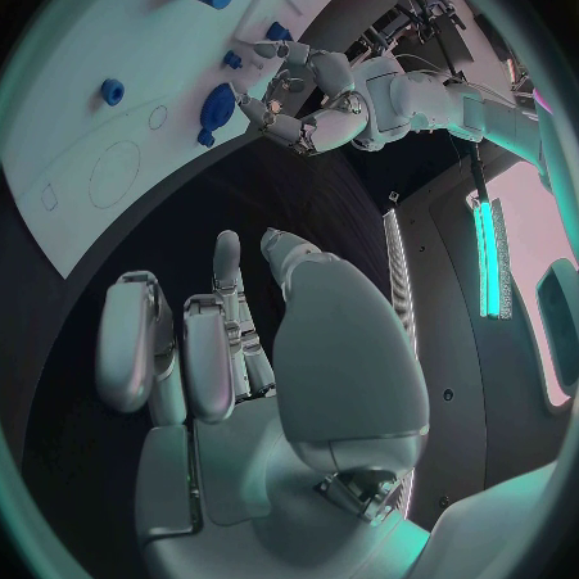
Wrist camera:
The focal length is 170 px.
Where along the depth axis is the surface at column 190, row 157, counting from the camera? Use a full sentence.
From where the picture was taken, the surface at column 190, row 157 is about 21.5 cm away.
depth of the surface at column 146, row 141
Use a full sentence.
The range from the camera to the surface at column 146, row 141 is 11.8 cm.
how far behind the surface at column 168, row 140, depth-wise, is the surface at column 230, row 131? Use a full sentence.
The additional distance from the camera to the surface at column 230, row 131, beyond the surface at column 168, row 140, is 12.6 cm.
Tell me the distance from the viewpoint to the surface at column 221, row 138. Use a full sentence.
Seen from the camera, the surface at column 221, row 138 lies at a depth of 26.5 cm.
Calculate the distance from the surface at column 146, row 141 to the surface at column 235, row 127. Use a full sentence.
Going straight from the surface at column 146, row 141 to the surface at column 235, row 127 covers 21.3 cm.
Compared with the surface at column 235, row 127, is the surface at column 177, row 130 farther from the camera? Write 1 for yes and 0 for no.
0
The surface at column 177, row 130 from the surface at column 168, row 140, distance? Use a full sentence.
The vector from the surface at column 177, row 130 to the surface at column 168, row 140 has a length of 1.5 cm.
